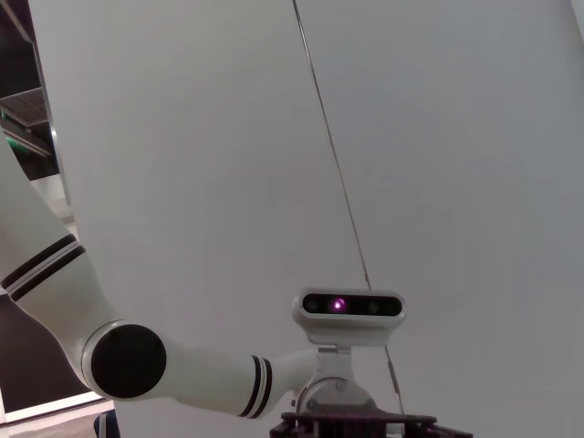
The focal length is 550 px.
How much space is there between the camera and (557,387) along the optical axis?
0.816 meters

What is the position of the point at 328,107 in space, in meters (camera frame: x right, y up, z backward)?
(0.047, 0.178, -0.870)

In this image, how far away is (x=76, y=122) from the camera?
33.89 inches

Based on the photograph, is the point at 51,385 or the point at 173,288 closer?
the point at 173,288

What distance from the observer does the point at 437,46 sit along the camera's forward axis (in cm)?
87.9

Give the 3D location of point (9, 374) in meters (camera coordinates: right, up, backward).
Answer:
(-1.535, -0.821, -2.967)

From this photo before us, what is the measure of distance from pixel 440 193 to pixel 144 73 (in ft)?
1.633

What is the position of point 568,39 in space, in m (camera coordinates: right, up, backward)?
(0.424, 0.283, -0.873)

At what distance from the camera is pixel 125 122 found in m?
0.862

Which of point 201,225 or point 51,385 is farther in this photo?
point 51,385

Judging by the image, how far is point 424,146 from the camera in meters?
0.863

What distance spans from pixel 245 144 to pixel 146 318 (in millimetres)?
303

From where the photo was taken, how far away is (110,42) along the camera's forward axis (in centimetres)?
87.7

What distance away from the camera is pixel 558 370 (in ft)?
2.687

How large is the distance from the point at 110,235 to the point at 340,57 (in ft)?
1.479

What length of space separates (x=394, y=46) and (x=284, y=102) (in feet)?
0.646

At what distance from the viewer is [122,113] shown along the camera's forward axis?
0.864 m

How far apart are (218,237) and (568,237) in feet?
1.742

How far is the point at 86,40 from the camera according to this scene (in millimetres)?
877

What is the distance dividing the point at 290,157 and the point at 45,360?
2606 mm
